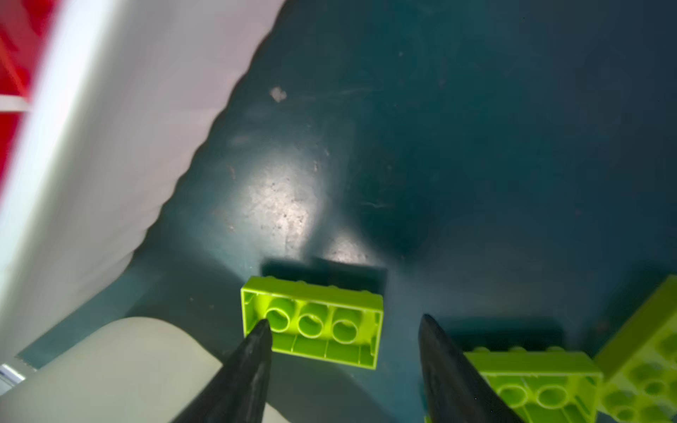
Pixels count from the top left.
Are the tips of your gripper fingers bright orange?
No, they're black.
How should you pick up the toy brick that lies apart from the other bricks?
Line your fingers up with two opposite outer sides and close them gently, so it doesn't slip or tip.
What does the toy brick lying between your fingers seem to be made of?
It seems to be made of hard, molded plastic.
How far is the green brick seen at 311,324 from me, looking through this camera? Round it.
11 centimetres
